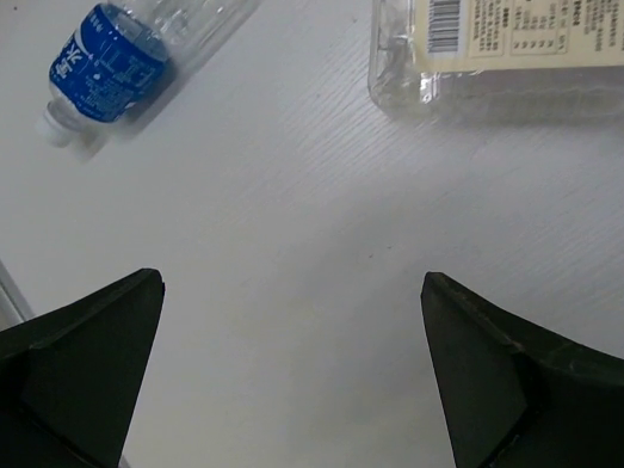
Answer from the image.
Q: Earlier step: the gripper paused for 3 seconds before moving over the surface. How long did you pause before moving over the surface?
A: I paused for 3 seconds.
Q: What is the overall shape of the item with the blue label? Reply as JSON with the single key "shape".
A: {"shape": "cylindrical"}
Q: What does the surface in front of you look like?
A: It is a pale, whitish flat surface with a faint grain pattern.
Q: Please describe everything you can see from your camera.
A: Two dark gripper fingers reach in from the lower corners over a pale surface. At the top left lies a clear plastic bottle with a blue label and a white cap, and at the top right is part of a clear container with a cream label and a barcode. The area between the fingers has no object in it.
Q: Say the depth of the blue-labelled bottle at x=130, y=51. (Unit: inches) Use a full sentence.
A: The blue-labelled bottle at x=130, y=51 has a depth from the camera of 12.8 inches.
